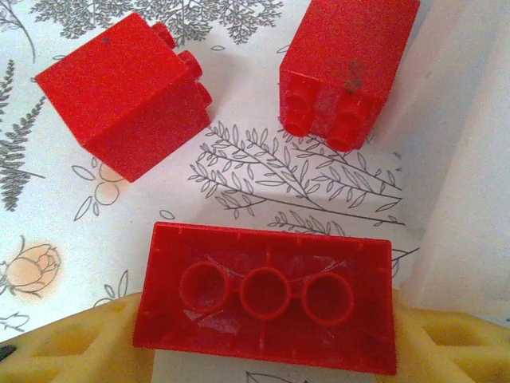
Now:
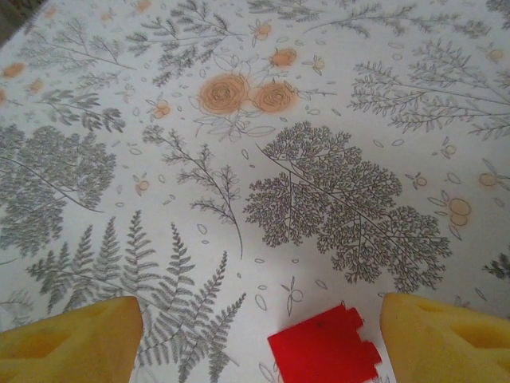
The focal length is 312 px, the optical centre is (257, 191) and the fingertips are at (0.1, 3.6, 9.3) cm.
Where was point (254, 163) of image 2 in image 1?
out of view
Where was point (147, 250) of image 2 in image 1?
out of view
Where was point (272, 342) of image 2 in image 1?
[40, 80]
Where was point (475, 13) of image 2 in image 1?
out of view
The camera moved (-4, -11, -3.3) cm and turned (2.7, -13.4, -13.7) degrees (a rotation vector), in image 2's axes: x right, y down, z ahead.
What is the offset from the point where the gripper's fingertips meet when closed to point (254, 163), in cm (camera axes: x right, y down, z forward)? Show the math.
Same point in image 1: out of view, so can't triangulate
Depth by eye ≈ 21.5 cm
Right of the camera = (x - centre x) * depth / focal length = (254 - 257) * 21.5 / 312 = -0.2 cm
Down from the camera = (y - centre y) * depth / focal length = (163 - 191) * 21.5 / 312 = -1.9 cm
From the fingertips = (right, down, depth) - fingertips = (-0.2, -1.9, 21.5) - (0.1, 3.6, 9.3) = (-0.3, -5.5, 12.2) cm
Would closing now pinch that exact spot? no
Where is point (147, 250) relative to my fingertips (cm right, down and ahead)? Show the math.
Same point in image 1: out of view, so can't triangulate
Depth by eye ≈ 20.5 cm
Right of the camera = (x - centre x) * depth / focal length = (147 - 257) * 20.5 / 312 = -7.2 cm
Down from the camera = (y - centre y) * depth / focal length = (250 - 191) * 20.5 / 312 = 3.9 cm
From the fingertips = (right, down, depth) - fingertips = (-7.2, 3.9, 20.5) - (0.1, 3.6, 9.3) = (-7.3, 0.3, 11.2) cm
Would closing now pinch that exact spot? no
